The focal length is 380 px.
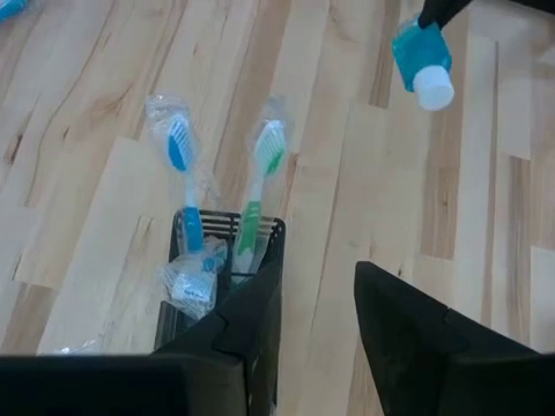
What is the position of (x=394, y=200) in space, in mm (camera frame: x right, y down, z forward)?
(122, -8, 385)

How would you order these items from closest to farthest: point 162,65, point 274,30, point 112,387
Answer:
point 112,387 < point 162,65 < point 274,30

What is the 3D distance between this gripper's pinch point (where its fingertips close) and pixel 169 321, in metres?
0.160

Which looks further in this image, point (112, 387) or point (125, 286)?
point (125, 286)

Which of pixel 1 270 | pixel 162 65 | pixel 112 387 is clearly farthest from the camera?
pixel 162 65

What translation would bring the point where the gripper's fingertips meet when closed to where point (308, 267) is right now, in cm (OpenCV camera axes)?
(1.6, 3.6, 24.4)

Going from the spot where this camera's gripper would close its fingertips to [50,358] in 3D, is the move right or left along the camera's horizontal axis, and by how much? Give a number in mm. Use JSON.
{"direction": "left", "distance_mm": 35}

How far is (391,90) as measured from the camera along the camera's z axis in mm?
423

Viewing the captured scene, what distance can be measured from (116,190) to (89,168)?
0.033 m

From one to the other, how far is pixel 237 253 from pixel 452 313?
0.605ft

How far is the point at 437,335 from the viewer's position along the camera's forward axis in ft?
0.207

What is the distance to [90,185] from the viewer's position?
34.6 centimetres

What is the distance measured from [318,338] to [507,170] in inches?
11.22

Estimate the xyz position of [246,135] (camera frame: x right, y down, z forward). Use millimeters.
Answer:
(-31, -73, 382)

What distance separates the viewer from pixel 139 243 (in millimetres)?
338

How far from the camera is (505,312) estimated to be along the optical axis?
1.202 feet

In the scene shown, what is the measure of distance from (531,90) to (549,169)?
0.105 m

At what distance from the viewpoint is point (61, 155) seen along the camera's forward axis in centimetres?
35.0

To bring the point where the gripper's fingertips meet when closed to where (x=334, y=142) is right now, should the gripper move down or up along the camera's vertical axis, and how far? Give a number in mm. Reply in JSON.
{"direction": "up", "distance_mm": 89}

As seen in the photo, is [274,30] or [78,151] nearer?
[78,151]

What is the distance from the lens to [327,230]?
0.365 meters

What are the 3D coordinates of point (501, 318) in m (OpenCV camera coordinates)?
(0.223, 0.110, 0.364)

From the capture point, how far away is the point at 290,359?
1.074 ft

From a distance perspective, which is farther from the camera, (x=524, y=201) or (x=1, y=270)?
(x=524, y=201)

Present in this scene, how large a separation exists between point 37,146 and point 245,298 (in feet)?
1.159

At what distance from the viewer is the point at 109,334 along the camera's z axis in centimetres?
31.4

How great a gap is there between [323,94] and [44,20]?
0.296m
